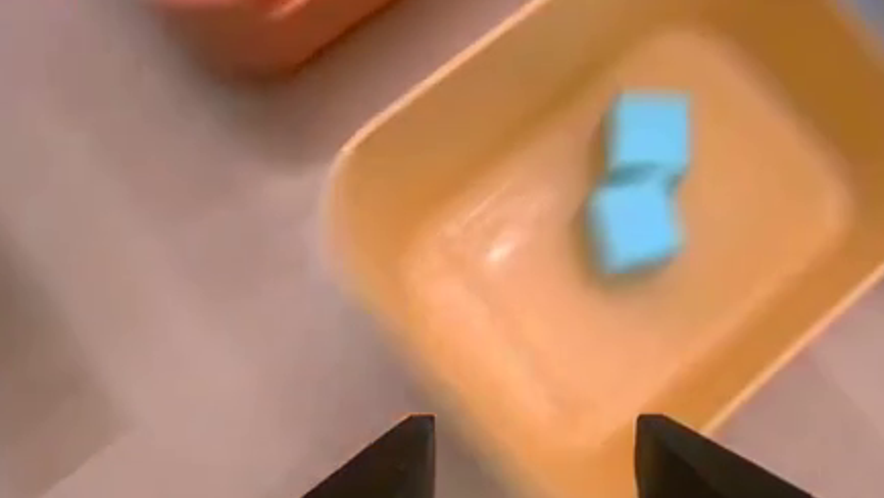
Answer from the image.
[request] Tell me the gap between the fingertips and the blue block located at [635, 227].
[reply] approx. 0.150 meters
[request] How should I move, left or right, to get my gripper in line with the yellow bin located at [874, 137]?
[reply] right
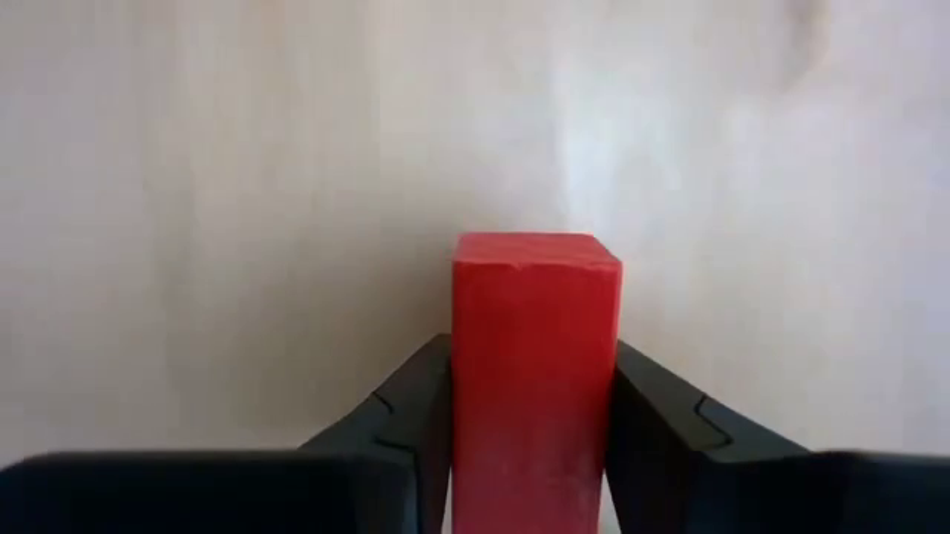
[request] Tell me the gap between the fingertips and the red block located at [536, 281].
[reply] approx. 0.034 meters
